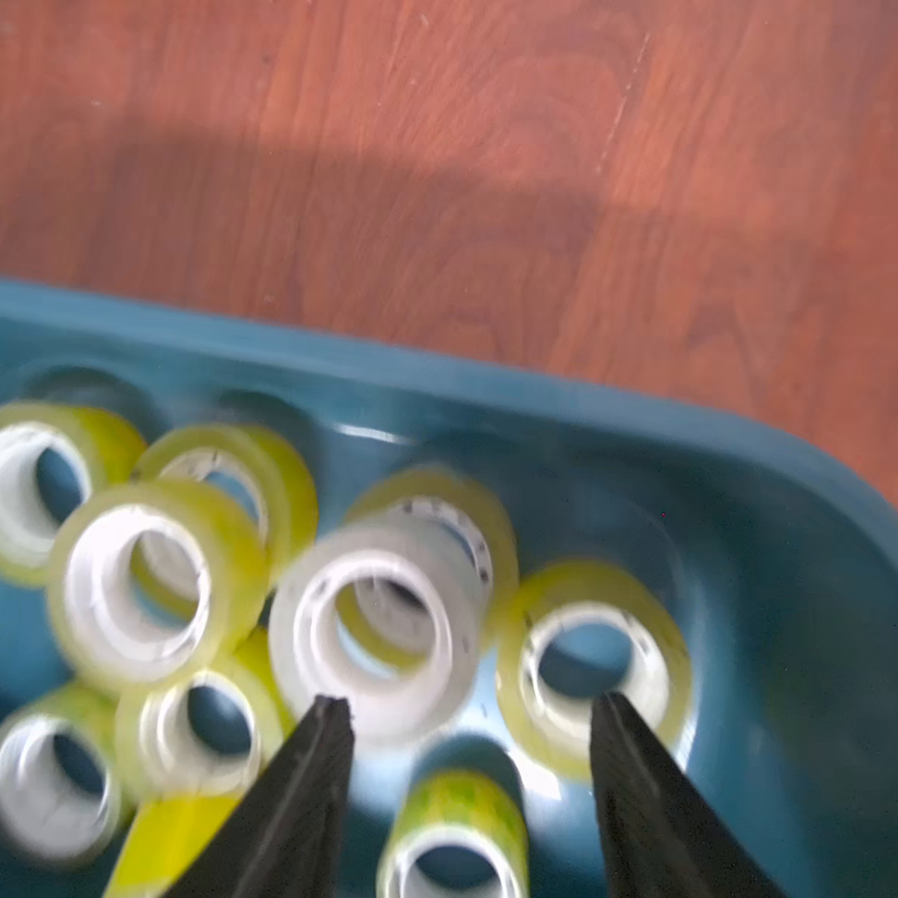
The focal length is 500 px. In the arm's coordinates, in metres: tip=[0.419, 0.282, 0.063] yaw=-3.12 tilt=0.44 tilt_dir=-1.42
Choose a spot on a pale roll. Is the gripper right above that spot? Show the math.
Pale roll: at (379, 631)
Going straight down, the gripper lands at: (489, 661)
Error right in the image ≈ -0.028 m
Error up in the image ≈ 0.006 m
Image right, in the arm's axes = (cos(yaw), sin(yaw)) = (cos(-3.12), sin(-3.12)) = (-1.000, -0.022)
Image up, in the arm's axes = (-sin(yaw), cos(yaw)) = (0.022, -1.000)
Move = error right × image right + error up × image up = -0.028 × (-1.000, -0.022) + 0.006 × (0.022, -1.000) = (0.028, -0.005) m
New position = tip + move = (0.419, 0.282) + (0.028, -0.005) = (0.447, 0.277) m
Length of the move = √(0.028² + (-0.005)²) = 0.028 m
Lined up (within 0.02 m)? 0.028 ≥ 0.02, so no
